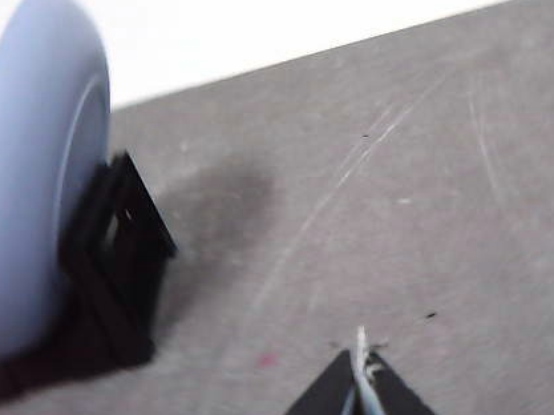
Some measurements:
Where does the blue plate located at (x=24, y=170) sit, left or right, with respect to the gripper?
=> For the blue plate located at (x=24, y=170), it's left.
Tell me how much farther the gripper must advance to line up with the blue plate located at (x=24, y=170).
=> 0.127 m or so.
